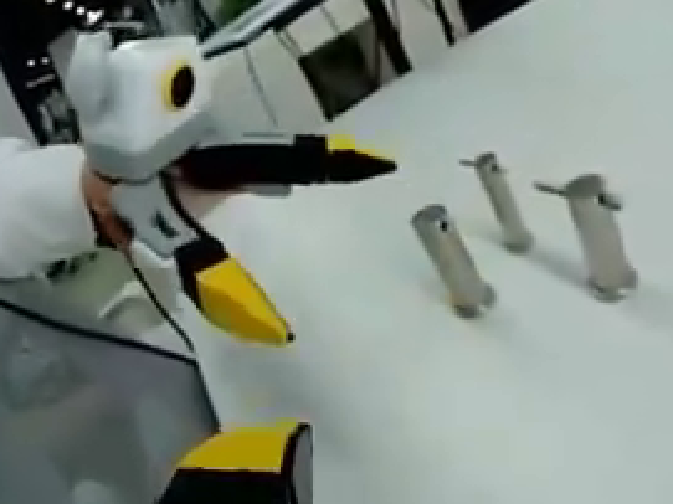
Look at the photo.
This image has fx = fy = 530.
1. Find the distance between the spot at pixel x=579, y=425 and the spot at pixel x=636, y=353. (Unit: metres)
About 0.044m.
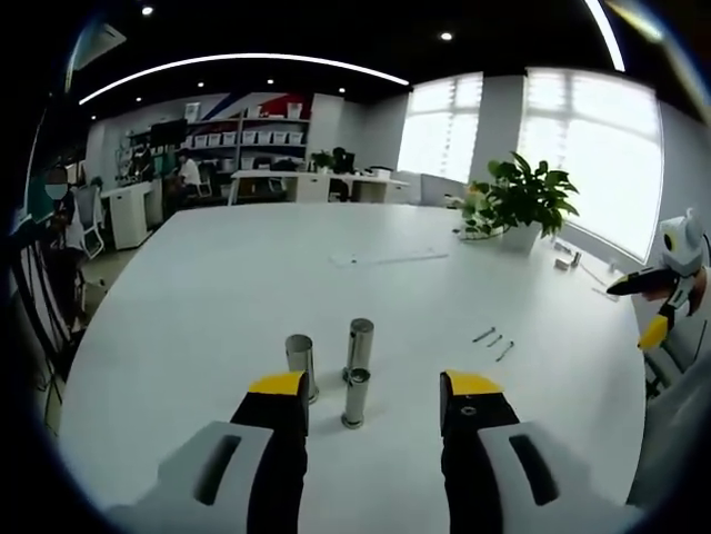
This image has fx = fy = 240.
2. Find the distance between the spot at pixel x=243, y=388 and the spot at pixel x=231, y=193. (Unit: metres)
About 3.002m.
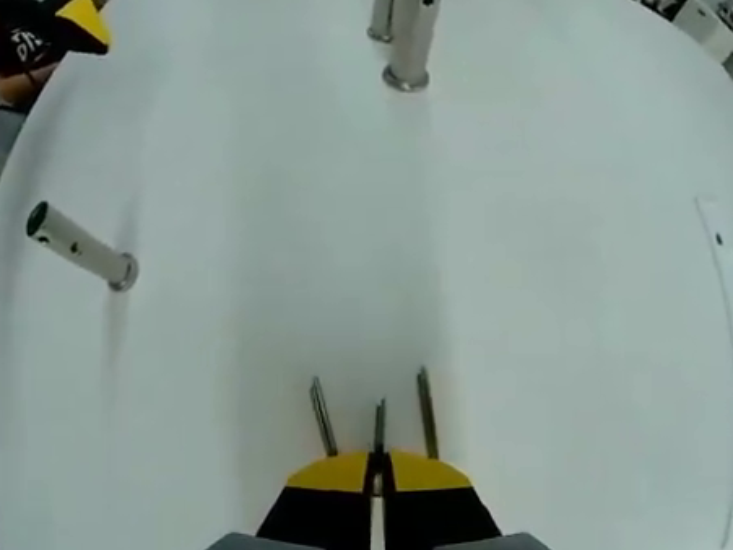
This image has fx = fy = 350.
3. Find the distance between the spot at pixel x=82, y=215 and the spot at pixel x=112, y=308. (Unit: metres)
About 0.069m.
